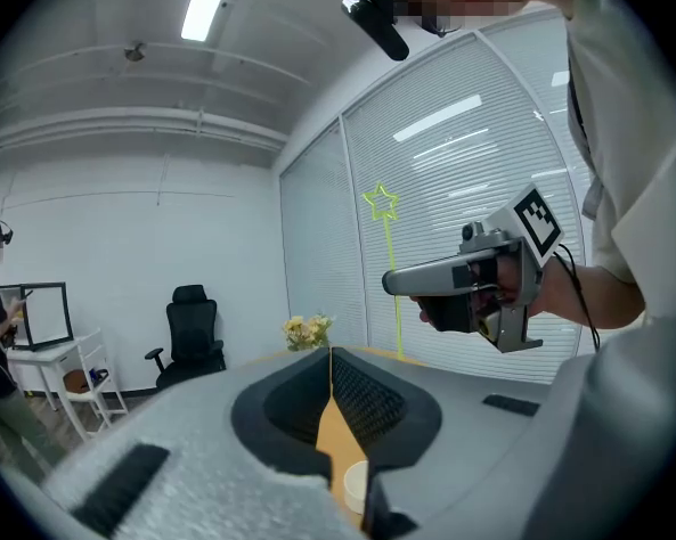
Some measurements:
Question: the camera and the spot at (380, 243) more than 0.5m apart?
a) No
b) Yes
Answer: b) Yes

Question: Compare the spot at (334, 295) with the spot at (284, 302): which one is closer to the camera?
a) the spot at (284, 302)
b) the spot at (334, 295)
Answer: b) the spot at (334, 295)

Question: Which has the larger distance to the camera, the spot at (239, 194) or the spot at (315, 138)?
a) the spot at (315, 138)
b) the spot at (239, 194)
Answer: b) the spot at (239, 194)

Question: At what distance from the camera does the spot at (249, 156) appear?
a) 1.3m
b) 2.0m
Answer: b) 2.0m

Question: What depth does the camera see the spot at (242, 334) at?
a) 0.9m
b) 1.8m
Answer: b) 1.8m

